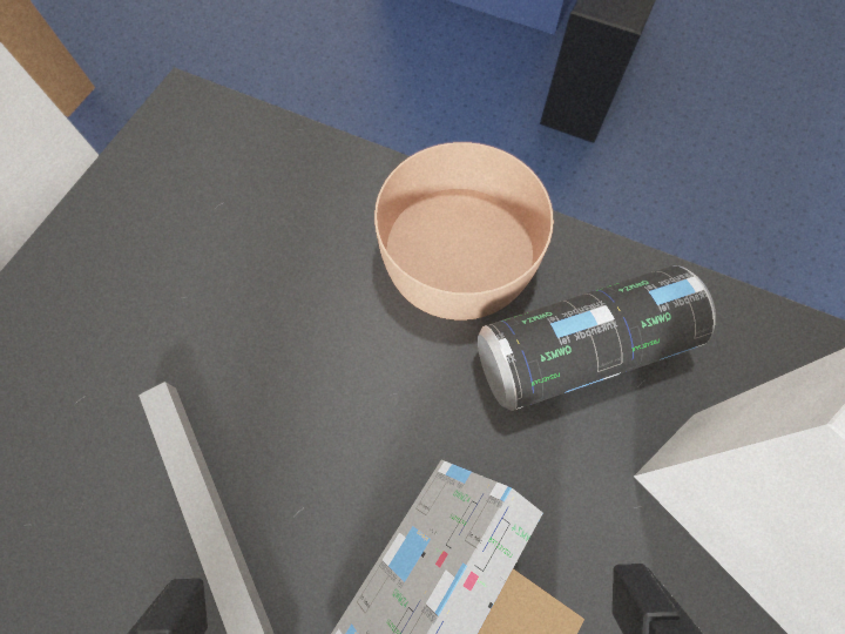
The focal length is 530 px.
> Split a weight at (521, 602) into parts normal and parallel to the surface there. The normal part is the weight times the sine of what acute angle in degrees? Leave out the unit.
90
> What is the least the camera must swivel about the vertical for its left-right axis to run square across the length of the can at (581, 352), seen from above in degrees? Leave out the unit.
72
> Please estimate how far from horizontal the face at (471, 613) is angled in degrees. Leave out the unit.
31
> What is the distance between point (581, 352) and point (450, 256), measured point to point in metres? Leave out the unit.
0.121
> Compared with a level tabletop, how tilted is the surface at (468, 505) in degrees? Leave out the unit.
59
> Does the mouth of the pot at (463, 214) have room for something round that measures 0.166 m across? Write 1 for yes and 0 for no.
0
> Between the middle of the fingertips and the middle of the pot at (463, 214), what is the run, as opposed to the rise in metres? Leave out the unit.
0.202
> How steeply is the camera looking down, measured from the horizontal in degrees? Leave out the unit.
68
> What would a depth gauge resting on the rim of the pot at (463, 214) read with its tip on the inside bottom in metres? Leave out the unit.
0.046
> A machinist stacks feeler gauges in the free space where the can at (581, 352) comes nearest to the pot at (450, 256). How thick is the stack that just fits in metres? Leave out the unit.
0.013
